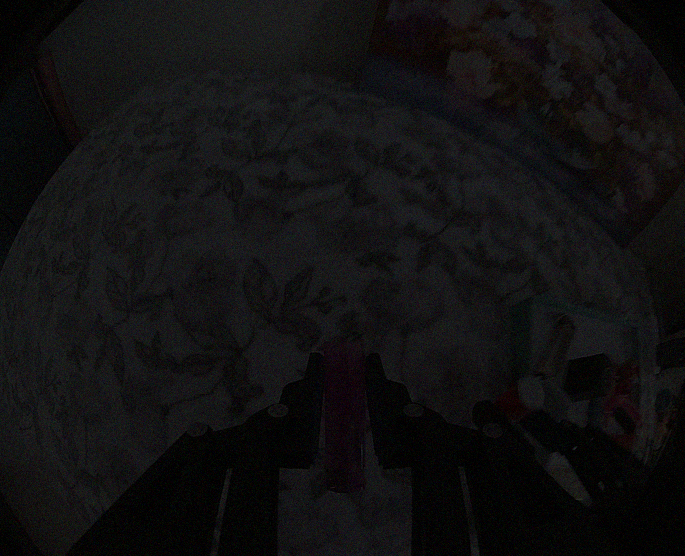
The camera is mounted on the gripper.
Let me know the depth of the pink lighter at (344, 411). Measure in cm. 11.4
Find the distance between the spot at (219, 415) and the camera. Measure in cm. 15.9
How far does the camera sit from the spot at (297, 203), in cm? 22.6
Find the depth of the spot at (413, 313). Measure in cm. 20.2
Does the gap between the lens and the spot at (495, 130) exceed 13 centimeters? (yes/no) Yes
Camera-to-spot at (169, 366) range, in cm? 16.5
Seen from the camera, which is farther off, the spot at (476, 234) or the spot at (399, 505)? spot at (476, 234)
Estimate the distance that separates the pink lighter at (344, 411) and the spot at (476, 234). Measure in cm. 21.6
